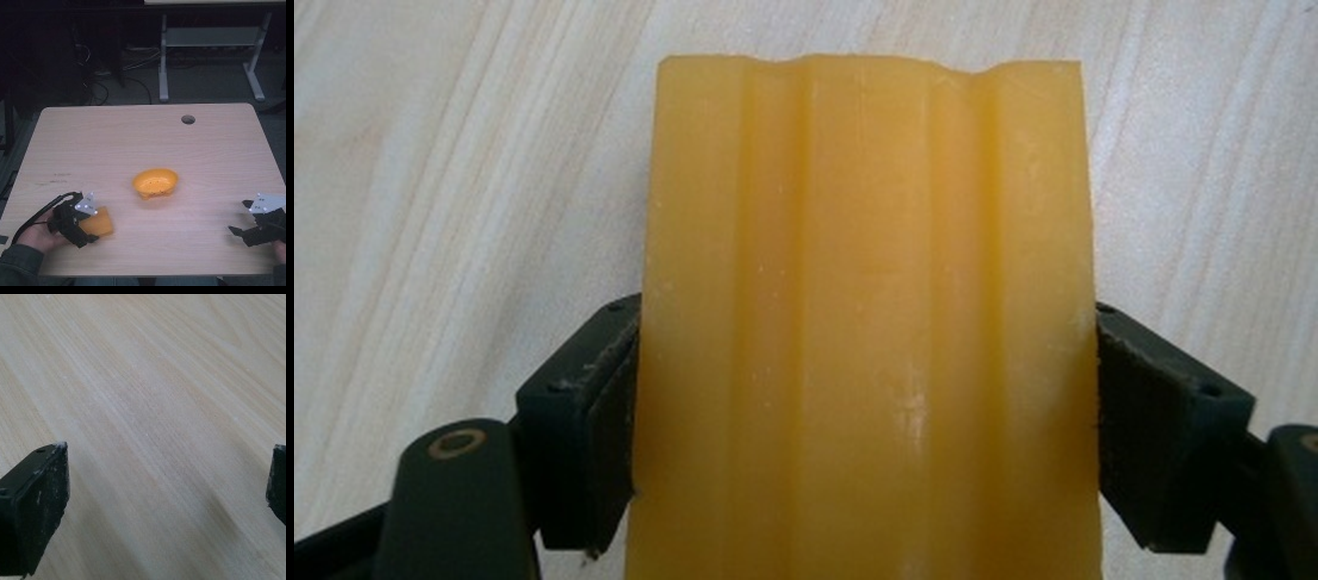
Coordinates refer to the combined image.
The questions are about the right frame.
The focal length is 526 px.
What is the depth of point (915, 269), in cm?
7.3
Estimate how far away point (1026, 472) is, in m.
0.071
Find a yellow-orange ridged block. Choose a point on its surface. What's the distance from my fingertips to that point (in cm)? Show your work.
Where the fingertips would meet: pixel (850, 324), depth ≈ 11.4 cm
Yellow-orange ridged block: pixel (862, 327), depth ≈ 7.2 cm
Ahead = object depth − fingertip depth = 7.2 − 11.4 = -4.2 cm
Right of the fingertips ≈ -0.2 cm
Down from the fingertips ≈ -0.2 cm
Distance = √(ahead² + right² + down²) = √((-4.2)² + (-0.2)² + (-0.2)²) = 4.2 cm
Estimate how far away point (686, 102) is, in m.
0.078
